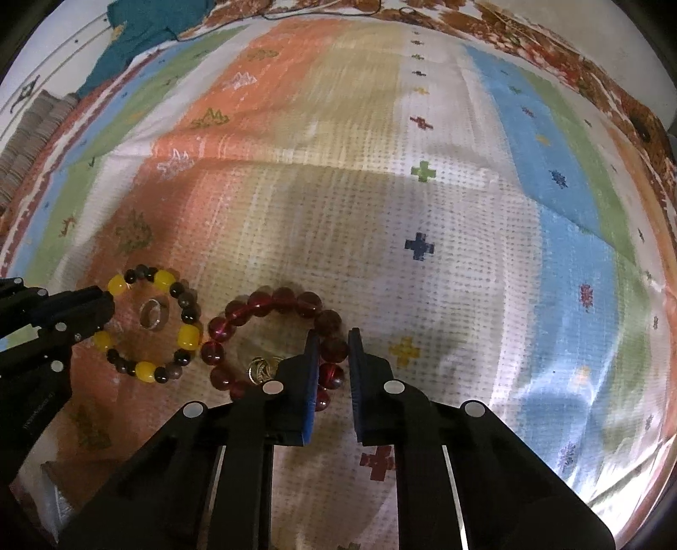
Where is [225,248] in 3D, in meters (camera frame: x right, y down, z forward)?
(-0.065, -0.016, 0.140)

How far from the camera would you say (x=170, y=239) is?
5.58 inches

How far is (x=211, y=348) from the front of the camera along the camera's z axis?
0.386 feet

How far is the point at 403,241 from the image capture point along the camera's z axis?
13.7 cm

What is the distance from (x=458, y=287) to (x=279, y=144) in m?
0.150

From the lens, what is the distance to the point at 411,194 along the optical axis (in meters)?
0.147

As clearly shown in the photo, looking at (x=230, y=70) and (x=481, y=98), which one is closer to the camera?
(x=481, y=98)

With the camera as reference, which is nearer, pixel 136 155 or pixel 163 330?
pixel 163 330

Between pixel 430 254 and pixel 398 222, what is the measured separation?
25 millimetres

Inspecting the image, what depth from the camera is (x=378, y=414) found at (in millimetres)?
71

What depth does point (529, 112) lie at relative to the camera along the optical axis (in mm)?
198

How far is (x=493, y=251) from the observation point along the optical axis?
13.3 cm

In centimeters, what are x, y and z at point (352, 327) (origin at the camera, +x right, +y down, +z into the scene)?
(0.7, 2.5, 12.3)

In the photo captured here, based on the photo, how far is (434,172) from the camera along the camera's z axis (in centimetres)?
15.2

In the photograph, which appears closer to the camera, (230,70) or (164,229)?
(164,229)

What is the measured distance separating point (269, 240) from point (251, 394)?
9.0 centimetres

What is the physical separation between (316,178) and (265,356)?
0.107 meters

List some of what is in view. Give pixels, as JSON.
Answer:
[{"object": "red bracelet", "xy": [270, 334]}, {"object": "teal cloth", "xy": [134, 34]}]
